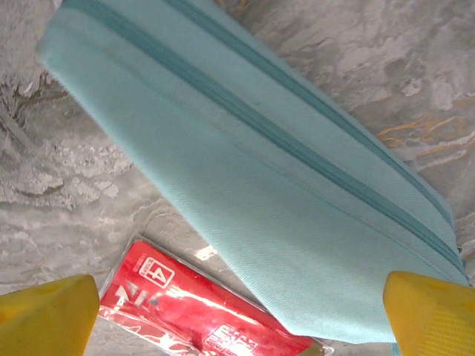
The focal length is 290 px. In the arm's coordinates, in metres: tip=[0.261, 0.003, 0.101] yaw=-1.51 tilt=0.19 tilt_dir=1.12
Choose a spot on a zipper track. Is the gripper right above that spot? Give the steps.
Zipper track: at (101, 12)
Going straight down, the gripper lands at: (250, 249)
Error right in the image ≈ -0.058 m
Error up in the image ≈ 0.088 m
Image right, in the arm's axes = (cos(yaw), sin(yaw)) = (cos(-1.51), sin(-1.51)) = (0.061, -0.998)
Image up, in the arm's axes = (-sin(yaw), cos(yaw)) = (0.998, 0.061)
Move = error right × image right + error up × image up = -0.058 × (0.061, -0.998) + 0.088 × (0.998, 0.061) = (0.084, 0.063) m
New position = tip + move = (0.261, 0.003) + (0.084, 0.063) = (0.345, 0.066) m
Length of the move = √(0.084² + 0.063²) = 0.105 m
Lined up (within 0.02 m)? 0.105 ≥ 0.02, so no
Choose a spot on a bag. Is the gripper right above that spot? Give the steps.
Bag: at (309, 208)
Going straight down, the gripper lands at: (250, 249)
Error right in the image ≈ 0.022 m
Error up in the image ≈ 0.015 m
Image right, in the arm's axes = (cos(yaw), sin(yaw)) = (cos(-1.51), sin(-1.51)) = (0.061, -0.998)
Image up, in the arm's axes = (-sin(yaw), cos(yaw)) = (0.998, 0.061)
Move = error right × image right + error up × image up = 0.022 × (0.061, -0.998) + 0.015 × (0.998, 0.061) = (0.016, -0.021) m
New position = tip + move = (0.261, 0.003) + (0.016, -0.021) = (0.277, -0.018) m
Length of the move = √(0.016² + (-0.021)²) = 0.026 m
Lined up (within 0.02 m)? 0.026 ≥ 0.02, so no
